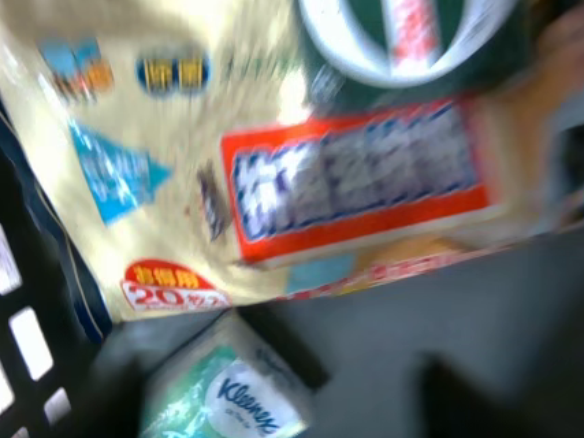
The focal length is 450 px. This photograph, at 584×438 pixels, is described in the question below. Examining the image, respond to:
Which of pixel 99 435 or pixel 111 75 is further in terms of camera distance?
pixel 111 75

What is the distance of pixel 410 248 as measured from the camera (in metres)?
0.143

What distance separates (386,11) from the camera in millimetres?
122

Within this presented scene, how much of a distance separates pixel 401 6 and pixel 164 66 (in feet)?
0.221

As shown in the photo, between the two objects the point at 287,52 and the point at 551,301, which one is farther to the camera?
the point at 551,301

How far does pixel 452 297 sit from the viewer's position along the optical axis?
0.581 feet

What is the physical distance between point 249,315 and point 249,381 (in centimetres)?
2.8

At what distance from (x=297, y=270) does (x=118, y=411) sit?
0.072 metres

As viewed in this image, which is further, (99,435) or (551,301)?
(551,301)

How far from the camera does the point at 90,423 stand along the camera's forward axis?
0.231ft

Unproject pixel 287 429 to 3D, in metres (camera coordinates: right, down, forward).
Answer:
(-0.002, 0.078, 0.164)

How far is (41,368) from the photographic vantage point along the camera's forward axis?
160 millimetres

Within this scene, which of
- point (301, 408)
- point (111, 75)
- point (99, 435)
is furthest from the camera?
point (301, 408)

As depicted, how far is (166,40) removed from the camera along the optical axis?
12.3cm

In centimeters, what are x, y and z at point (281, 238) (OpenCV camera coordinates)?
(-0.3, 0.6, 13.9)

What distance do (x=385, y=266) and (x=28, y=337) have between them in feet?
0.423

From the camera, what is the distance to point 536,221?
0.144 meters

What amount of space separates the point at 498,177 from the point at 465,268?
0.158 feet

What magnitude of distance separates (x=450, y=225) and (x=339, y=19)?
0.231 feet

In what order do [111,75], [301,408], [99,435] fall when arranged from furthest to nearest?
[301,408] → [111,75] → [99,435]

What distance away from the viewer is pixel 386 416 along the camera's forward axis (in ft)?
0.617

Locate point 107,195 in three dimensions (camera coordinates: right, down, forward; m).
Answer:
(-0.054, -0.007, 0.128)

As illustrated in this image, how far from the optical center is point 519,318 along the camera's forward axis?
0.588 ft
